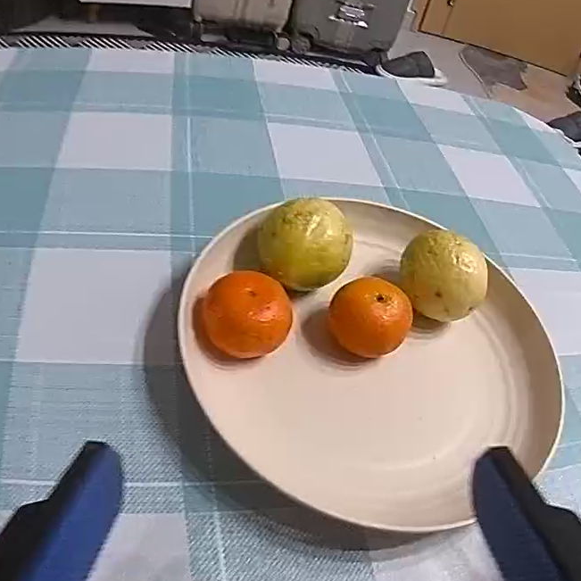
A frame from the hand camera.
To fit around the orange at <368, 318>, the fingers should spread 4 centimeters.
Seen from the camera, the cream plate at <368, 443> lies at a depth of 28 centimeters.
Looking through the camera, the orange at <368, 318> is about 29 centimeters away.
